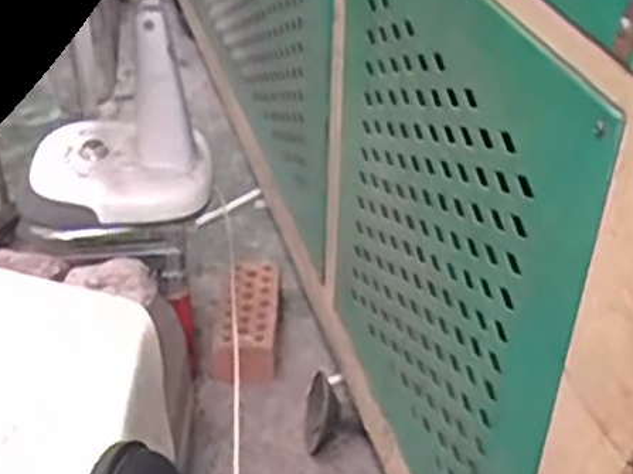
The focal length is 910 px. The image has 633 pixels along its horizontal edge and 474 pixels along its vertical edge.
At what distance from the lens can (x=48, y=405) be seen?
3.551 feet

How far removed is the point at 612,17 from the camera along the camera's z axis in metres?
0.577

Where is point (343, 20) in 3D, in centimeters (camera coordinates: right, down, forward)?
(3.4, -27.2, 114.5)

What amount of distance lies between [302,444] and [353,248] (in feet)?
1.290

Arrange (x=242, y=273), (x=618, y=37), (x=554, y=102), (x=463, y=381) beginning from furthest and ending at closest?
(x=242, y=273), (x=463, y=381), (x=554, y=102), (x=618, y=37)

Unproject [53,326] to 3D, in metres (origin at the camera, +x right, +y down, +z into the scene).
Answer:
(-0.347, 0.117, 1.191)

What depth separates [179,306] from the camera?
1436 mm

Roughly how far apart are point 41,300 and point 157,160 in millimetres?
300

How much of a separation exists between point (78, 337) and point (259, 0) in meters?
0.676

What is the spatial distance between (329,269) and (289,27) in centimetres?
37.4

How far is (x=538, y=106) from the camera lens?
0.689m

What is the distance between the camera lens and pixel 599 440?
26.67 inches

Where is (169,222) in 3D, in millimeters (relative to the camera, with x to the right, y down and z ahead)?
(-225, -22, 1383)

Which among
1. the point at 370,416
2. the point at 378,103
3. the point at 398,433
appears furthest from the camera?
the point at 370,416

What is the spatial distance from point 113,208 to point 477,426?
668 millimetres

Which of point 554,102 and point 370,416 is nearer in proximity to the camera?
point 554,102

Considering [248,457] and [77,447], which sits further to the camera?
[248,457]

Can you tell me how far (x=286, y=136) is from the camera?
150.2cm

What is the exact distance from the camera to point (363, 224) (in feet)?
3.933

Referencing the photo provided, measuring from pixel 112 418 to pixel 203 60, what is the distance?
4.696ft

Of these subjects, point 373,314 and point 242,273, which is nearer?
point 373,314

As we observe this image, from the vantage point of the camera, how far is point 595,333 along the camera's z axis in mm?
660

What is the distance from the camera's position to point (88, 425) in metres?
1.059
